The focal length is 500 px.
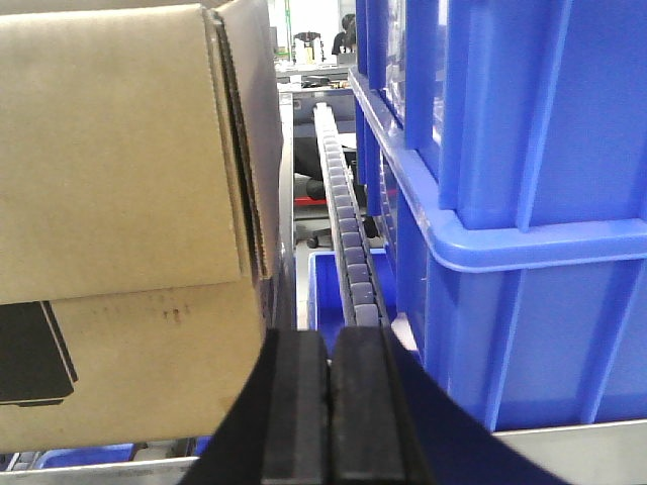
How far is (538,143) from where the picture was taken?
0.247m

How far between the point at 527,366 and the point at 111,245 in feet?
0.841

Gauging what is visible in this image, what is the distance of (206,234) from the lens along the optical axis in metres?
0.265

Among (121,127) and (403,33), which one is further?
(403,33)

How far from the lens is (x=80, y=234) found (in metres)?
0.265

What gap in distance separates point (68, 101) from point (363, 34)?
0.499 meters

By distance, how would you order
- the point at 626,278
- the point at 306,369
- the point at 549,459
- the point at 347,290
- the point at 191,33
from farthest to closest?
1. the point at 347,290
2. the point at 549,459
3. the point at 626,278
4. the point at 191,33
5. the point at 306,369

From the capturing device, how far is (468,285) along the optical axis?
283 millimetres

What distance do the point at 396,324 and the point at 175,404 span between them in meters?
0.220

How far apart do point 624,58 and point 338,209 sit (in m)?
0.502

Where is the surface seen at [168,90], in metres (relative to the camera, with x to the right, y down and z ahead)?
(-0.071, -0.061, 0.232)

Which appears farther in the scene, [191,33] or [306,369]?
[191,33]

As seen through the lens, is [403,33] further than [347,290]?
No

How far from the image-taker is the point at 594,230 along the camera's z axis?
0.878 feet

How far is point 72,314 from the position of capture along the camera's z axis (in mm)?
291

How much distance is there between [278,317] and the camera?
42.4 centimetres

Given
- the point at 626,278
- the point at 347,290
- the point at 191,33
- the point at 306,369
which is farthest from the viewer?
the point at 347,290

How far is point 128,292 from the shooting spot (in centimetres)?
28.4

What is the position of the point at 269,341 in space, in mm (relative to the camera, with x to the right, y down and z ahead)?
(-11, 24, 105)

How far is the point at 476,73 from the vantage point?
24.6cm

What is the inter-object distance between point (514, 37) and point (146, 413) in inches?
12.05

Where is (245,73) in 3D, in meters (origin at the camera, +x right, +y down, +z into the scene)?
(-0.042, -0.080, 0.269)

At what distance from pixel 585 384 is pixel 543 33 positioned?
0.225 meters
